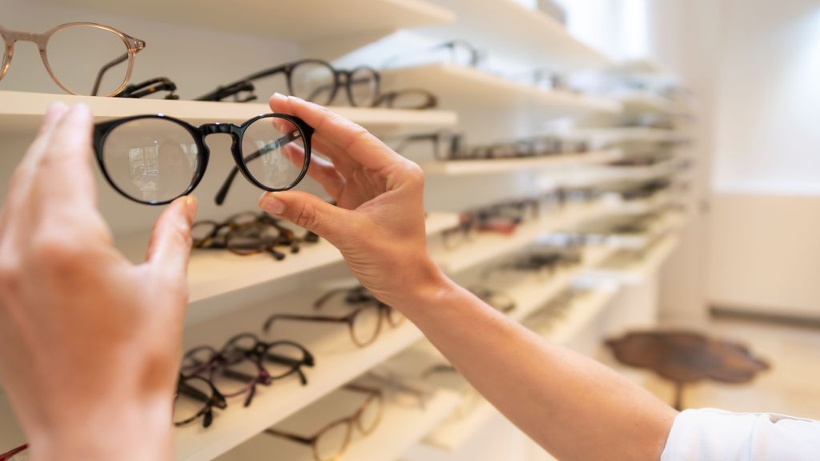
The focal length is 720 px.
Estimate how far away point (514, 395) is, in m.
0.58
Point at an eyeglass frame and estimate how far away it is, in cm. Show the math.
Position in the image: (205, 151)
Endpoints: (95, 151), (310, 150)
Span in the image = √((310 - 95)² + (151 - 150)²) = 215 px
True span ≈ 13.8 cm
Depth = focal length · true span / span in the image = 720 · 13.8 / 215 = 46.2 cm
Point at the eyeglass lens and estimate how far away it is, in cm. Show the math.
Position in the image: (150, 159)
Endpoints: (102, 151), (198, 167)
Span in the image = √((198 - 102)² + (167 - 151)²) = 97 px
True span ≈ 6.1 cm
Depth = focal length · true span / span in the image = 720 · 6.1 / 97 = 45.3 cm
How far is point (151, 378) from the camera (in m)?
0.36
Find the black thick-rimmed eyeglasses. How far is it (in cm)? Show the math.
Position in the image: (186, 154)
Endpoints: (98, 158), (309, 151)
Span in the image = √((309 - 98)² + (158 - 151)²) = 211 px
True span ≈ 13.5 cm
Depth = focal length · true span / span in the image = 720 · 13.5 / 211 = 46.1 cm
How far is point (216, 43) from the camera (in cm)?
67.5
